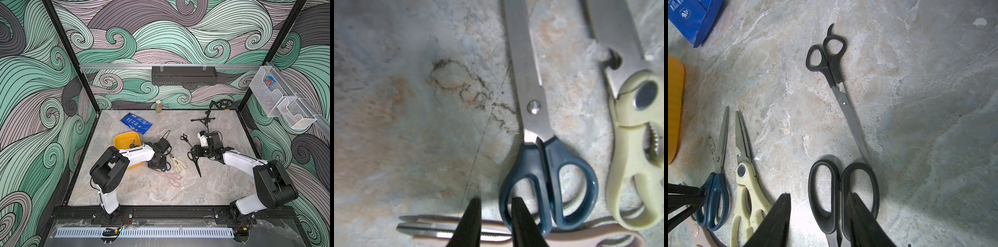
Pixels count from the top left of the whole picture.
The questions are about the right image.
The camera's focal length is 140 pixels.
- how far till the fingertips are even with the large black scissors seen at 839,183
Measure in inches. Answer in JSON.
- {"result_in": 1.5}
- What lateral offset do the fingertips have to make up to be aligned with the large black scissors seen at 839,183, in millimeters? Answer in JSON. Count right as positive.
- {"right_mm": 23}
